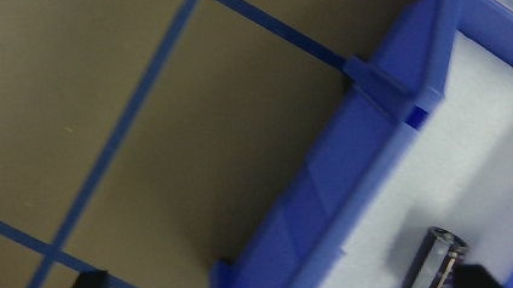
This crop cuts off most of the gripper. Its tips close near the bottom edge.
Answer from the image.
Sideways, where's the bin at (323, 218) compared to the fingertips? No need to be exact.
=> The sideways correction needed to align the end effector with the bin at (323, 218) is 4 cm right.
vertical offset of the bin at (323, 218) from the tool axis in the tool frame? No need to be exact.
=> The gripper's vertical error to the bin at (323, 218), expressed in its own frame, is 4 cm down.
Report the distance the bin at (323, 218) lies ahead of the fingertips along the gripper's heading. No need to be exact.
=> The approach-axis offset between the TCP and the bin at (323, 218) is 15 cm.
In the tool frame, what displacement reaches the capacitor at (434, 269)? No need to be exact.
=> The hand-frame displacement from the fingertips to the capacitor at (434, 269) is 13 cm right, 11 cm down and 24 cm forward.
